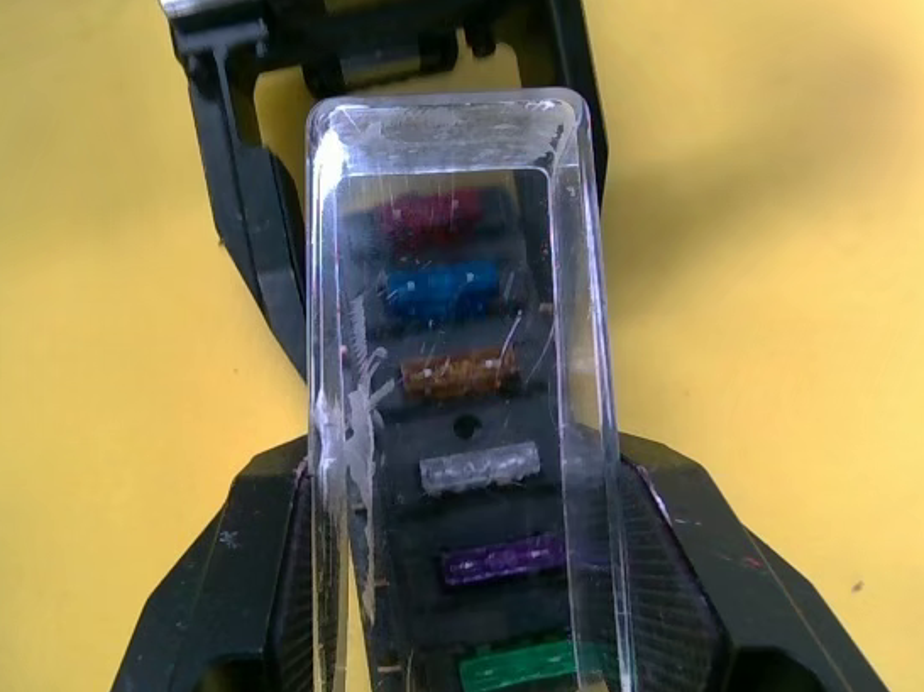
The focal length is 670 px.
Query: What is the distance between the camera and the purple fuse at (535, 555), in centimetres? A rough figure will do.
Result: Roughly 9 cm from the viewpoint.
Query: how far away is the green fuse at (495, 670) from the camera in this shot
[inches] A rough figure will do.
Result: It's 4 in away.
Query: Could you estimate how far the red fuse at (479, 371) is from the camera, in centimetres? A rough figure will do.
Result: 10 cm from the camera.
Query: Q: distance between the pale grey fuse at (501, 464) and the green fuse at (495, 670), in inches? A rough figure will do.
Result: My estimate is 1 in.
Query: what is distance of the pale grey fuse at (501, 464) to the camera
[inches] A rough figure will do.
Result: 4 in, roughly.
